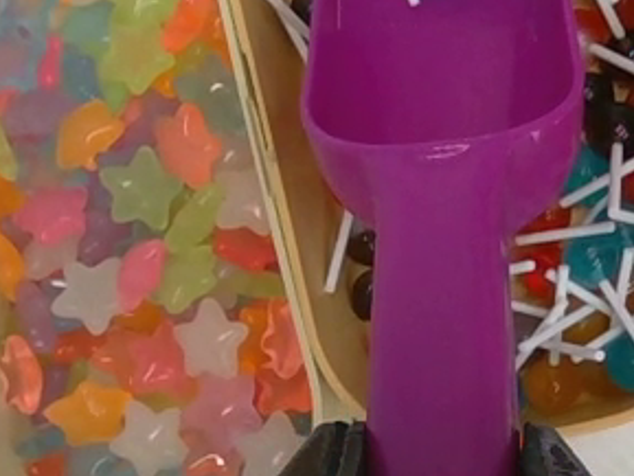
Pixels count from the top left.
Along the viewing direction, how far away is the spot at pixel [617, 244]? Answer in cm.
The spot at pixel [617, 244] sits about 22.2 centimetres away.

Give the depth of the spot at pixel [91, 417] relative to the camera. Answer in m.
About 0.264 metres from the camera.

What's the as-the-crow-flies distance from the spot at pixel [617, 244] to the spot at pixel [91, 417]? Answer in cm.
Straight line: 14.6 centimetres.

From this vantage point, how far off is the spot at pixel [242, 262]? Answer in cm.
25.6 centimetres.

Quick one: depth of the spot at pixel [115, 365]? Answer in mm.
Somewhere near 264 millimetres.

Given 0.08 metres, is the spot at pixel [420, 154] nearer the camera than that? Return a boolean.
false

